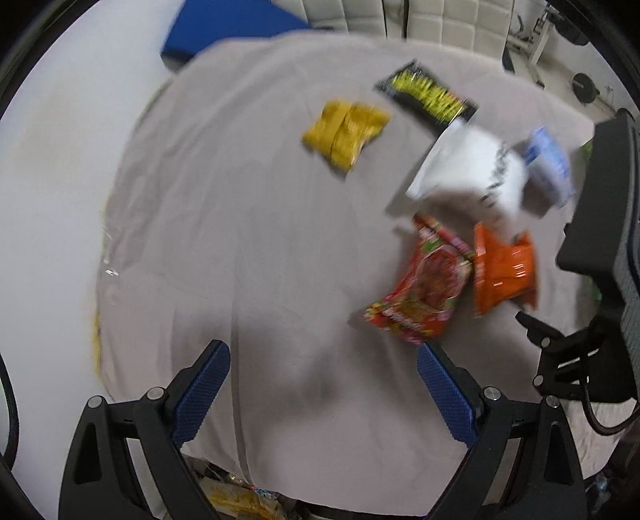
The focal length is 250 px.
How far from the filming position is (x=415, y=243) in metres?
0.231

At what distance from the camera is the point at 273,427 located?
243 millimetres

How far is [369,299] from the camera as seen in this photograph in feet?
0.774

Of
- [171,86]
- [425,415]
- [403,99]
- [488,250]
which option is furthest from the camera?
[171,86]

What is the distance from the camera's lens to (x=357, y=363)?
0.232 metres

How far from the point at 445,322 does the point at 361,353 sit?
87 mm

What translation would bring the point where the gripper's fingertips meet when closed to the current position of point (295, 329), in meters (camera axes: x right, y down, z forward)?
(-0.027, 0.025, 0.116)

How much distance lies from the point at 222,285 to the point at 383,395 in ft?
0.702

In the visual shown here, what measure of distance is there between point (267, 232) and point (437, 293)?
18.3cm

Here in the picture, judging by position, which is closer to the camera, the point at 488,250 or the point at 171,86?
the point at 488,250

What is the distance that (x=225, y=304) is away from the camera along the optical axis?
0.263 meters

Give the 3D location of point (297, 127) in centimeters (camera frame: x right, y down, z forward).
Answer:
(-3.1, -17.8, 26.7)

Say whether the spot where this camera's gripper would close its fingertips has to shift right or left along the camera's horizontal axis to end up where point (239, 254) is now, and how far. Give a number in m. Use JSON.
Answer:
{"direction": "left", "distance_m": 0.093}

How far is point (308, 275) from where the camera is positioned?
24.9 centimetres

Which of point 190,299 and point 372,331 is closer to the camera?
point 372,331

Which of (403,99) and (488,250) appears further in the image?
(403,99)

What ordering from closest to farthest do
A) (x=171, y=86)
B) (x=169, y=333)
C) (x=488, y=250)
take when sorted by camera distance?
(x=488, y=250) → (x=169, y=333) → (x=171, y=86)

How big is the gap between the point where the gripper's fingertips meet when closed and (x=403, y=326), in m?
0.098

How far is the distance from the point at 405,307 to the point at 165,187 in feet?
1.167

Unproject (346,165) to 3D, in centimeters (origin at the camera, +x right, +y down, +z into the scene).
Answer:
(2.6, -11.2, 24.5)

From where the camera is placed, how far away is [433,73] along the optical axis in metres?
0.238

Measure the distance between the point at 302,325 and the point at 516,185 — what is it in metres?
0.266

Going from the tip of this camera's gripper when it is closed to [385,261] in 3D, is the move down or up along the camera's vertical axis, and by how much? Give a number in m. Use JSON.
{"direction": "up", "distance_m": 0.044}

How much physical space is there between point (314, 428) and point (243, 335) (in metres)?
0.133

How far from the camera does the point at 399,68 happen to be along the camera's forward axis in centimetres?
24.8

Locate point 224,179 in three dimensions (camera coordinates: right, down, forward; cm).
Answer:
(-12.5, -11.7, 27.9)

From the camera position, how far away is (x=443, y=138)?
7.87 inches
